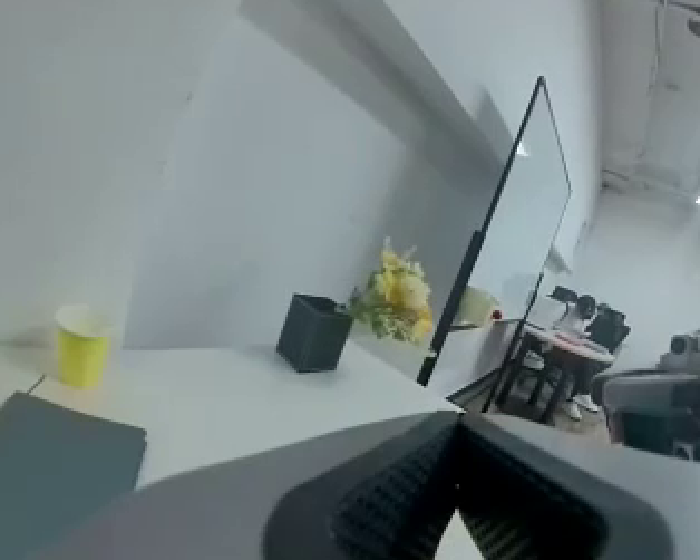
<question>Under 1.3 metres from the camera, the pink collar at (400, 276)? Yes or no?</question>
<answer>not in view</answer>
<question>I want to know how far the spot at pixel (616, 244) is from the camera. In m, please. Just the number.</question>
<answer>3.791</answer>
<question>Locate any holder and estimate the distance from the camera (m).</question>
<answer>(315, 335), 0.606 metres</answer>
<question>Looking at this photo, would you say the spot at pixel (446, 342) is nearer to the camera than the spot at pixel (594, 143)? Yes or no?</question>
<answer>yes</answer>
